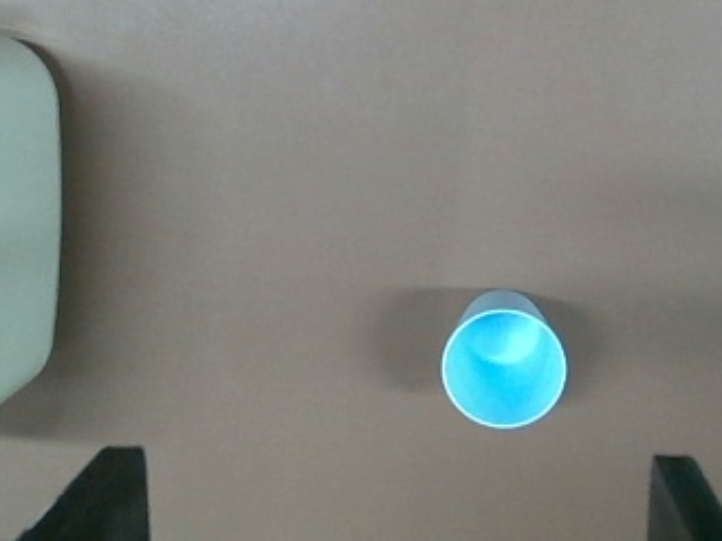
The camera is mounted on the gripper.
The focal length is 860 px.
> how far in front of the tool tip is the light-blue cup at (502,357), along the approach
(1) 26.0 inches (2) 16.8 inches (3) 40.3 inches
(2)
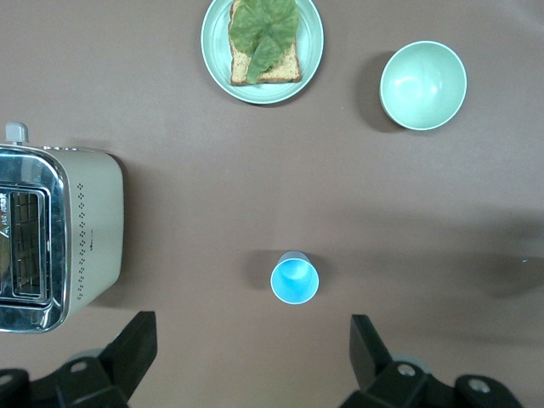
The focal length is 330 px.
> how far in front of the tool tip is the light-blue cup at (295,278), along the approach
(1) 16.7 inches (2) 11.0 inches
(1)
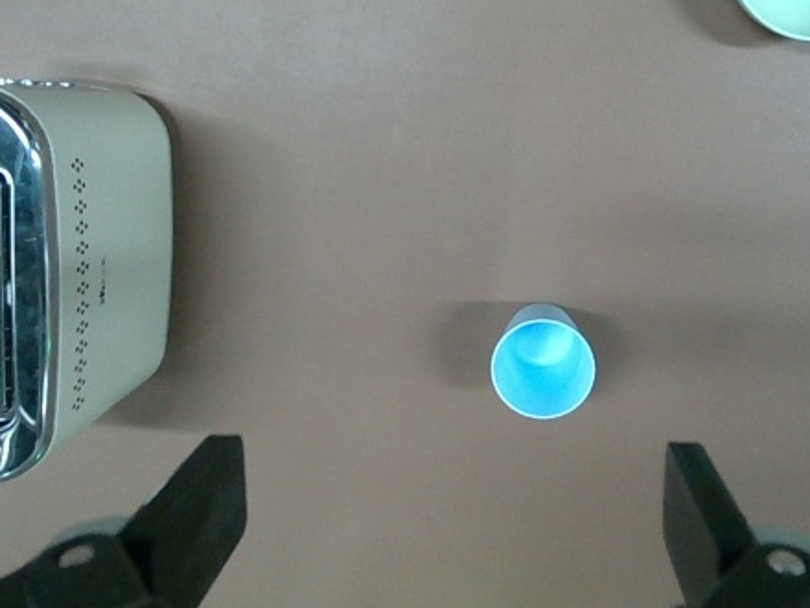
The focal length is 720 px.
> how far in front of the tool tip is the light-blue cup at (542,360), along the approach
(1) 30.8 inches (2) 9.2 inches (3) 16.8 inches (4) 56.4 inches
(3)
